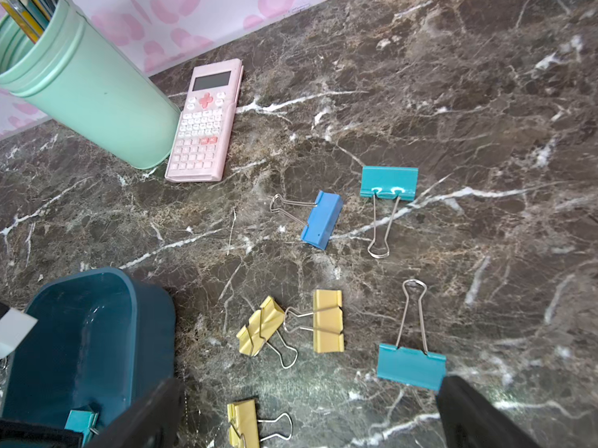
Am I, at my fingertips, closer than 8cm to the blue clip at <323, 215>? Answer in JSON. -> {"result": false}
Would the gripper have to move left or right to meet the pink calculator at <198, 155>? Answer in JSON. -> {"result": "left"}
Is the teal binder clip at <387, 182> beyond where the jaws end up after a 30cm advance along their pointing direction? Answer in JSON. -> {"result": false}
